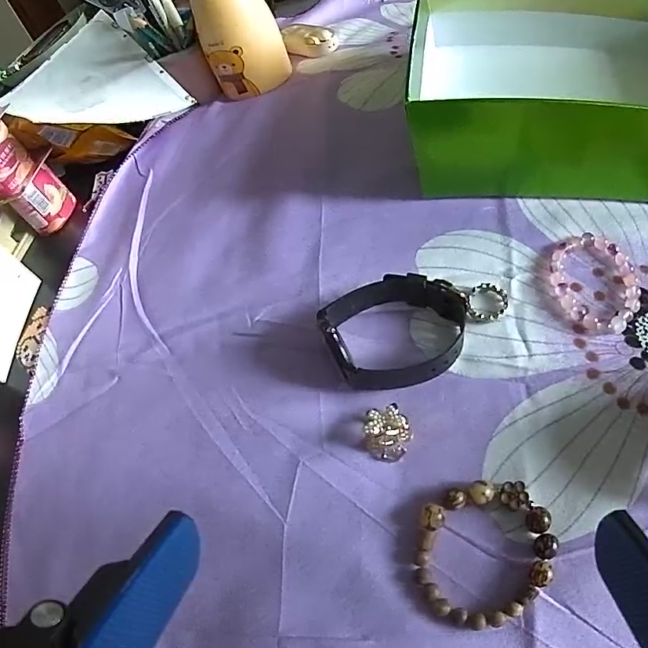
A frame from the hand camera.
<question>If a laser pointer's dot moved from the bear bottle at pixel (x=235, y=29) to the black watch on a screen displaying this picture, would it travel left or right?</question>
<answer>right</answer>
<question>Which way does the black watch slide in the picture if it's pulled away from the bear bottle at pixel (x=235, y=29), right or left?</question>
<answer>right</answer>
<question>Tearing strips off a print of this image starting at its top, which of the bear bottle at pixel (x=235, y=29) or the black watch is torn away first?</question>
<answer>the bear bottle</answer>
